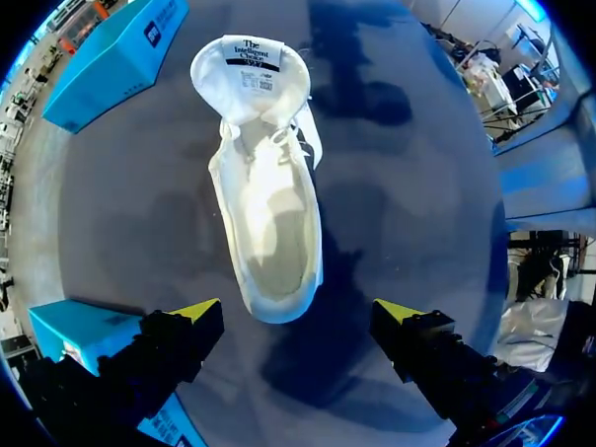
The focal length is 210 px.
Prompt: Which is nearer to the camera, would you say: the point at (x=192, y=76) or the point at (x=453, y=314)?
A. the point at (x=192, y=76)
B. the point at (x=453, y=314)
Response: A

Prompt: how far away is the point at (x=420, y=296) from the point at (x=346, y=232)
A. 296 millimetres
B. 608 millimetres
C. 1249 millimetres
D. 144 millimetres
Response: D

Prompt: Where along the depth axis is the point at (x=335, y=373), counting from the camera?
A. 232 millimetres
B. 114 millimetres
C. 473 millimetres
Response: A

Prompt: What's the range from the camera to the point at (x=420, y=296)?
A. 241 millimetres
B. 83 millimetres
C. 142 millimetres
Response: A

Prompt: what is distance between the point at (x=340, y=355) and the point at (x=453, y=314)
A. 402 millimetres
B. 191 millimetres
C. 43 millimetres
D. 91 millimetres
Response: B

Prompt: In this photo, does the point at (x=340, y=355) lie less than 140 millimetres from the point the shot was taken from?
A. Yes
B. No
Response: B

